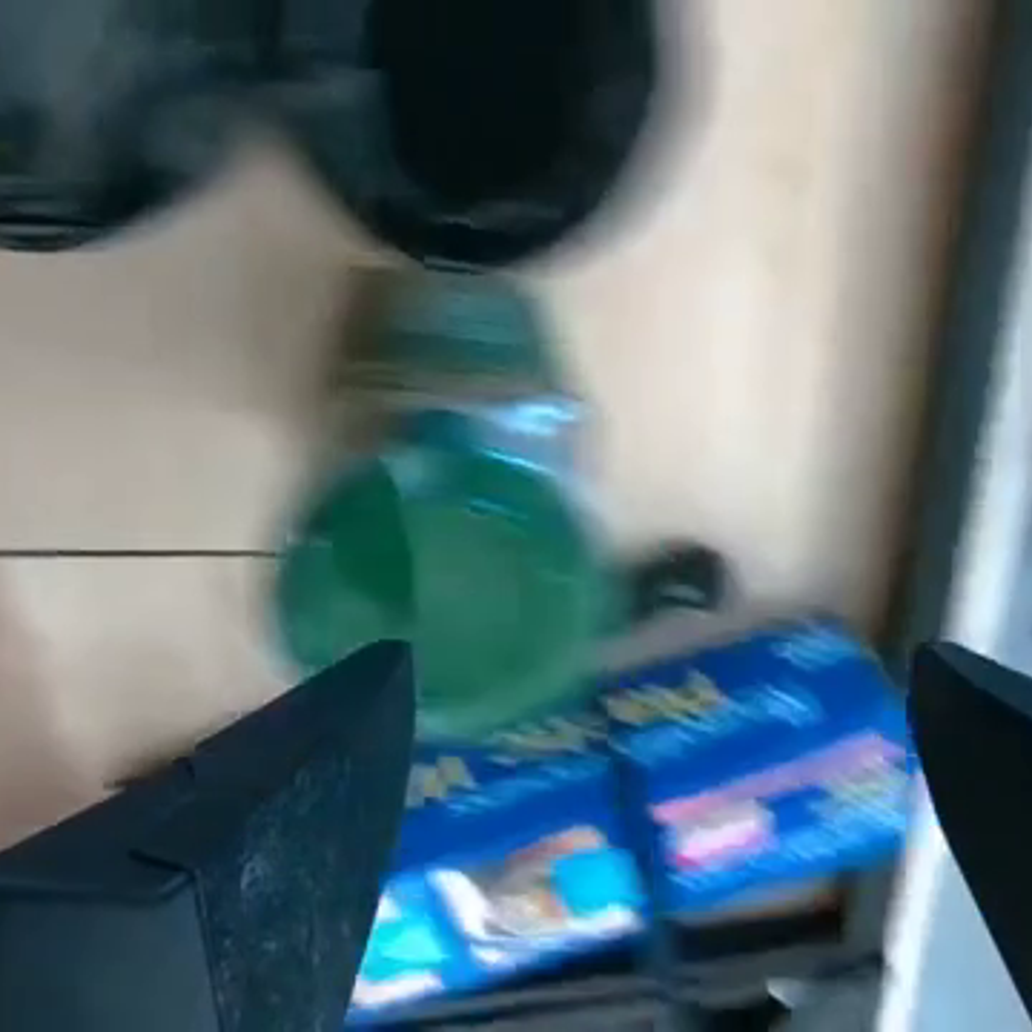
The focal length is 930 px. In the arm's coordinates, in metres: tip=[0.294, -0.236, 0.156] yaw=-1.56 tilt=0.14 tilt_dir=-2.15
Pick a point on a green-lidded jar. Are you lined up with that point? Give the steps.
Green-lidded jar: at (442, 574)
Spot straight below the gripper: (546, 336)
Error right in the picture ≈ -0.026 m
Error up in the picture ≈ 0.009 m (measured in the arm's xy plane; from this camera angle, the point appears below the landing spot)
Picture right, in the arm's axes = (cos(yaw), sin(yaw)) = (cos(-1.56), sin(-1.56)) = (0.011, -1.000)
Picture up, in the arm's axes = (-sin(yaw), cos(yaw)) = (1.000, 0.011)
Move = error right × picture right + error up × picture up = -0.026 × (0.011, -1.000) + 0.009 × (1.000, 0.011) = (0.009, 0.026) m
New position = tip + move = (0.294, -0.236) + (0.009, 0.026) = (0.303, -0.210) m
Distance to move = √(0.009² + 0.026²) = 0.028 m
Lined up (within 0.02 m)? 0.028 ≥ 0.02, so no
